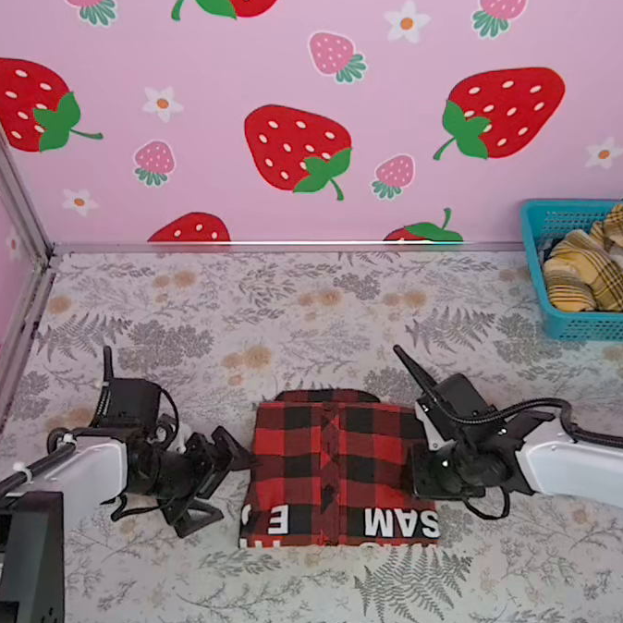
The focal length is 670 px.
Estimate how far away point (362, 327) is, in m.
1.13
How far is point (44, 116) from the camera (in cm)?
106.0
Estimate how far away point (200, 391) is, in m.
1.05
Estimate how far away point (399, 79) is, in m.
1.02
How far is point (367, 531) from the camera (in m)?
0.86
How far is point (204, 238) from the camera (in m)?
1.27
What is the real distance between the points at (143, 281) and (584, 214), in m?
0.78
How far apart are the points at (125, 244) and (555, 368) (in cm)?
80.3
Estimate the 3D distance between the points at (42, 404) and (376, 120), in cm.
68.1
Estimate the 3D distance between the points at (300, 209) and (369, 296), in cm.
20.1
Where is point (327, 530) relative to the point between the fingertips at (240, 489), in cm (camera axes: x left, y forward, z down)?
-11.7, -4.9, 3.9
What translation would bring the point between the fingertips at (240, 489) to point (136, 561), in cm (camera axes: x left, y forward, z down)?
13.3, -2.5, 8.7
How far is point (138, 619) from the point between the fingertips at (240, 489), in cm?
19.8
